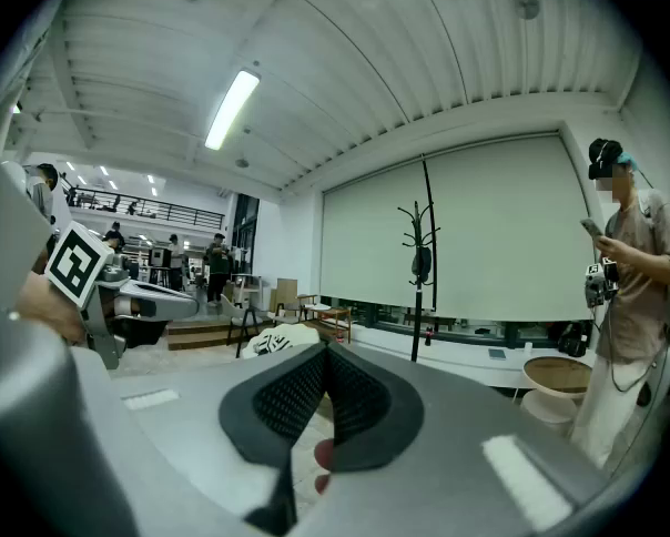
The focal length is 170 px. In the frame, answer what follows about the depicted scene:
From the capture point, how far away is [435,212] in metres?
1.609

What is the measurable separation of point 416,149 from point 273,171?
224.6cm

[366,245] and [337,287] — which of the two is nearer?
[366,245]

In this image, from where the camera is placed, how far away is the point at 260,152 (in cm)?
200.6

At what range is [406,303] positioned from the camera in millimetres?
1799

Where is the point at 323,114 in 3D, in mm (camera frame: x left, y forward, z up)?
(115, 1441, 1695)

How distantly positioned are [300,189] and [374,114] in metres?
1.743

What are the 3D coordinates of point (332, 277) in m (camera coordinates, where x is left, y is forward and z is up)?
(0.042, 2.541, -0.143)

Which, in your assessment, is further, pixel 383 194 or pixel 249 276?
pixel 249 276

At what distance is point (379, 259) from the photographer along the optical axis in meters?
2.040

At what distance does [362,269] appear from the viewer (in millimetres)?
2201

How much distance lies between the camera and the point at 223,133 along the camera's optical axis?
1.215m

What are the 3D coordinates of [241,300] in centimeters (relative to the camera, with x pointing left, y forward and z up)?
(178.6, 294.5, -62.3)

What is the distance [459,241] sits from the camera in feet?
4.754

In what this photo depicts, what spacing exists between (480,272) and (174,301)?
1.947m

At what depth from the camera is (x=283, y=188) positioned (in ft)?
10.175

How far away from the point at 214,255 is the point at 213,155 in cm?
192.6

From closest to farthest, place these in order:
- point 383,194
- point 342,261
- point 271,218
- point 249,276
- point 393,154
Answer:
1. point 393,154
2. point 383,194
3. point 342,261
4. point 249,276
5. point 271,218

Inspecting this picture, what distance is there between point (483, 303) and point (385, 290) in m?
1.045

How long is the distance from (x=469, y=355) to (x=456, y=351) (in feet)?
0.452

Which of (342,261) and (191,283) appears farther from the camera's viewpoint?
(191,283)

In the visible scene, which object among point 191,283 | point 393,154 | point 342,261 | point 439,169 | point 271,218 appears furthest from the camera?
point 191,283

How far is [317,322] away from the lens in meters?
2.231
